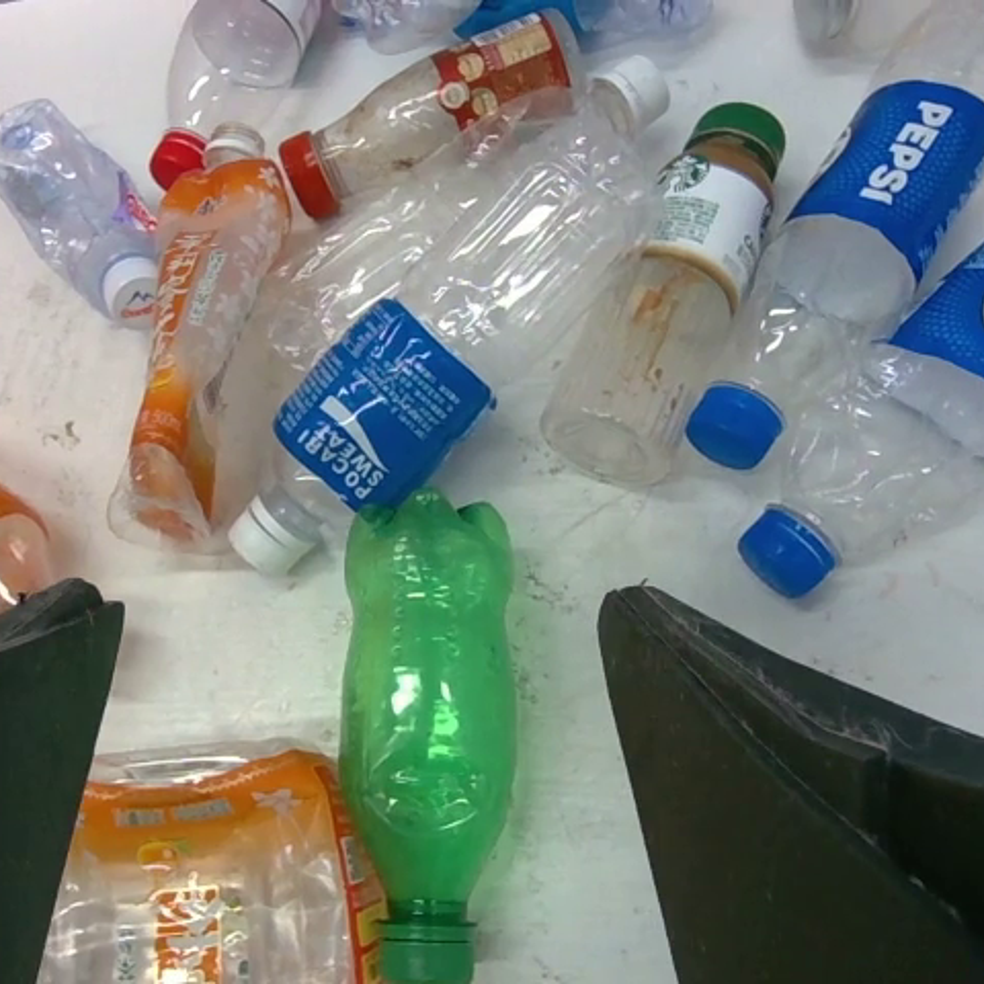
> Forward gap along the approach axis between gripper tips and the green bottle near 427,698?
5.3 centimeters
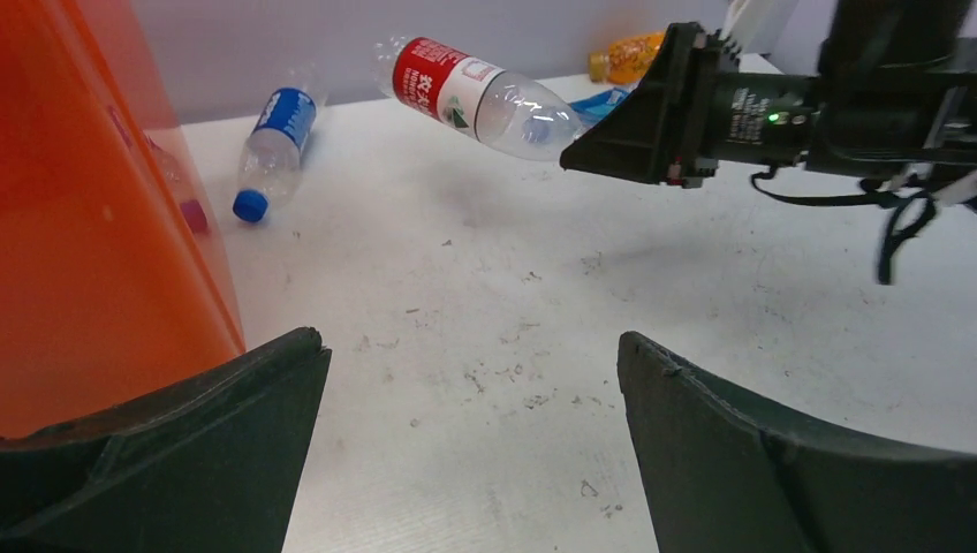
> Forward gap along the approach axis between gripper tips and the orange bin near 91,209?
8.1 centimeters
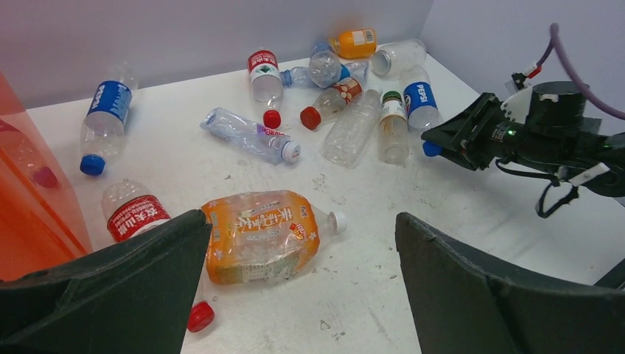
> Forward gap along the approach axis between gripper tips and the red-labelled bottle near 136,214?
13.8 centimeters
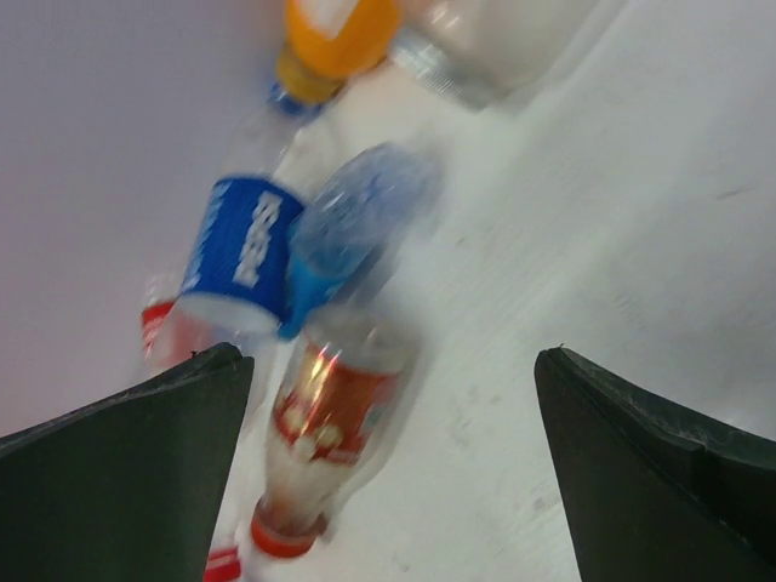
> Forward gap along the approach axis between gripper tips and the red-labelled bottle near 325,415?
3.7 centimeters
